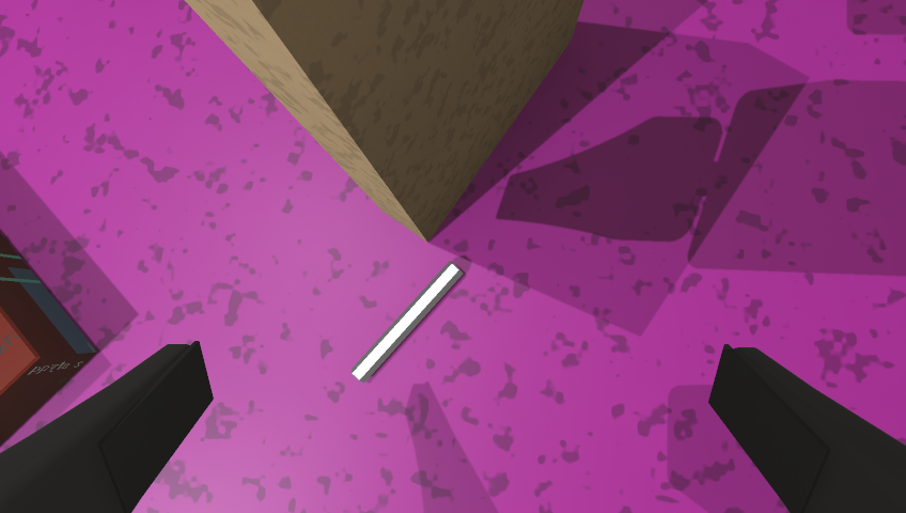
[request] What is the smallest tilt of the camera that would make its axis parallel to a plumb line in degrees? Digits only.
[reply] 9
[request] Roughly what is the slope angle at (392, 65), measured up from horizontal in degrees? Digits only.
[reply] 90
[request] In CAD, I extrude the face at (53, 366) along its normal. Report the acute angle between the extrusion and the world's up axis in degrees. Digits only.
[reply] 90
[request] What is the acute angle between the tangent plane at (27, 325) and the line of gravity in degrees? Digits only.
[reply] 0
